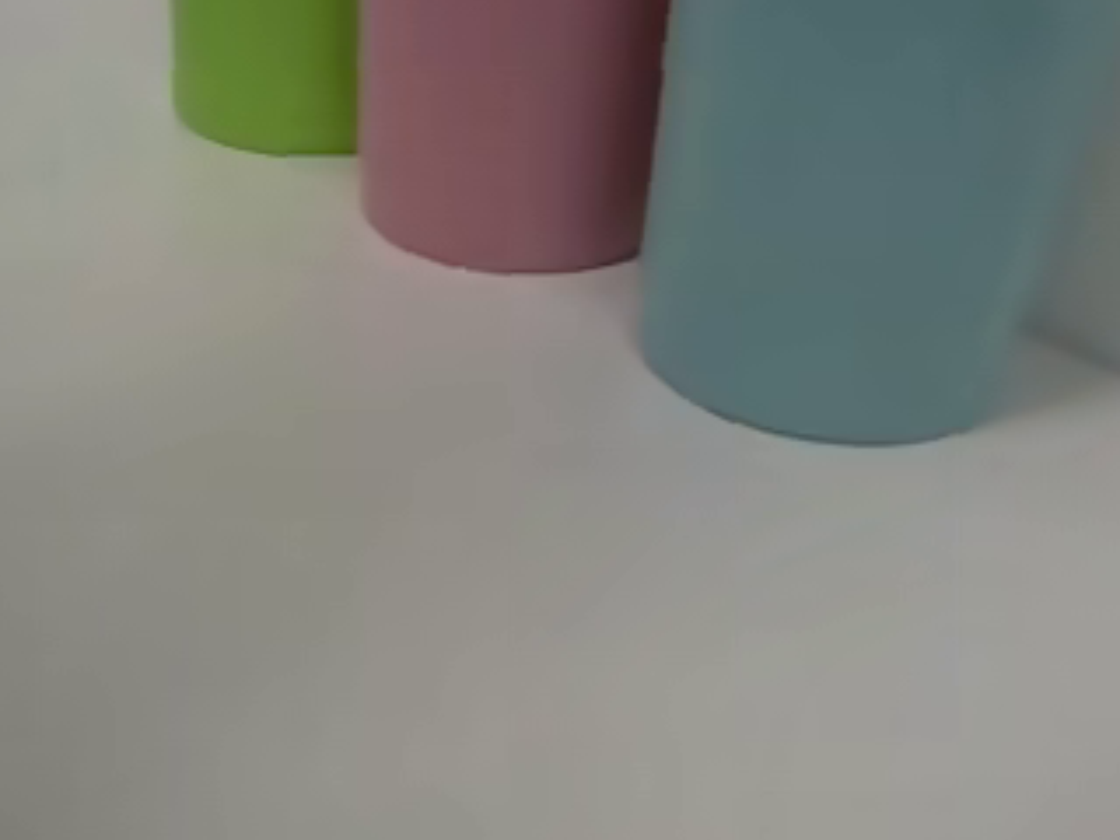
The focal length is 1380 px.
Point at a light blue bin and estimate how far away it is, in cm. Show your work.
Location: (890, 47)
Endpoints: (667, 62), (1095, 107)
Size in pixels = √((1095 - 667)² + (107 - 62)²) = 430 px
Actual size ≈ 14.5 cm
Depth = focal length · actual size / size in pixels = 1380 · 14.5 / 430 = 46.5 cm
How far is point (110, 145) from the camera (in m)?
0.727
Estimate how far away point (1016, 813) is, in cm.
36.8
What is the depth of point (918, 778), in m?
0.376
